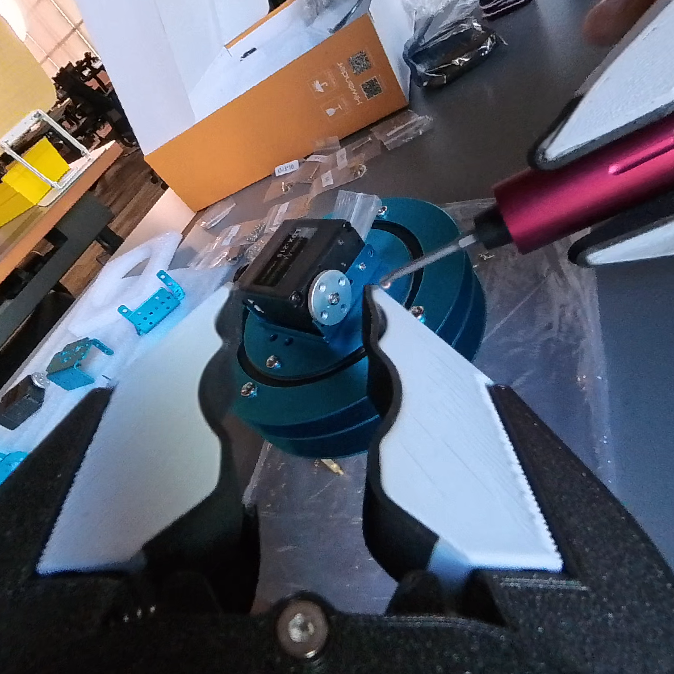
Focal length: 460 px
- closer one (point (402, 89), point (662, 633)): point (662, 633)
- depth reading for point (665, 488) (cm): 16.0
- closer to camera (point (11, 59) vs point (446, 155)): point (446, 155)
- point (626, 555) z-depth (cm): 6.6
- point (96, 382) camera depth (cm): 40.5
